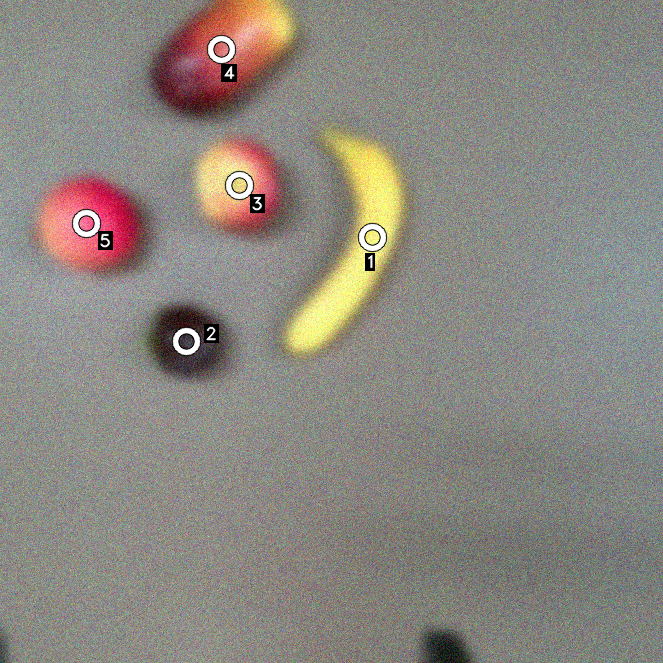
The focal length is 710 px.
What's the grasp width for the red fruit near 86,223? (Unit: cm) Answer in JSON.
{"result_cm": 7.9}
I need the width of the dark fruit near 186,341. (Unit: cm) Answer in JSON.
{"result_cm": 5.9}
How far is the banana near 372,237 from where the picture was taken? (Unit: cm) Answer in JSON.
{"result_cm": 57.0}
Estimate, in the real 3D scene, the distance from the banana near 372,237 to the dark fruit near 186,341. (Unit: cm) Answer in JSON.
{"result_cm": 17.2}
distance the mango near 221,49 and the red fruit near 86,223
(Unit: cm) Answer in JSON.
{"result_cm": 17.1}
